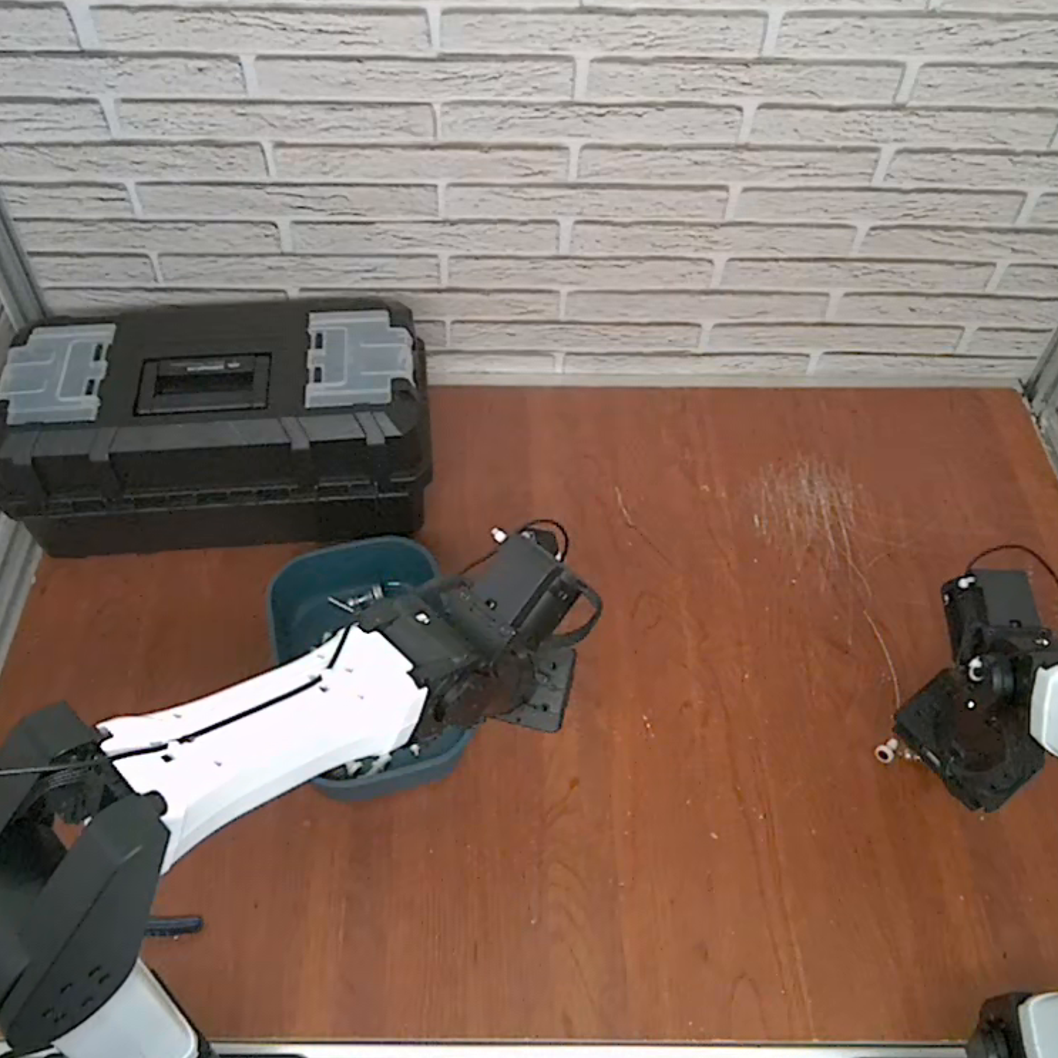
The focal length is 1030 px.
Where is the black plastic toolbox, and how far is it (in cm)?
(192, 425), 94.8 cm
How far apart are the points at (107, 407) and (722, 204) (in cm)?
65.6
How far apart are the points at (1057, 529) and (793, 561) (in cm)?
29.4
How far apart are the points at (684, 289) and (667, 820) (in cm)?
58.8
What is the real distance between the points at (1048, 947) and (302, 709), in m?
0.675
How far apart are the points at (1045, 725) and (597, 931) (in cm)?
39.3
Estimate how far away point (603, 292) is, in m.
1.172
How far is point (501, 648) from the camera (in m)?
0.657
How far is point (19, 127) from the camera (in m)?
1.014
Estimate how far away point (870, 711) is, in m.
0.967
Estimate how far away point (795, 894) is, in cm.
86.0
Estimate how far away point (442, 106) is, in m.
0.999
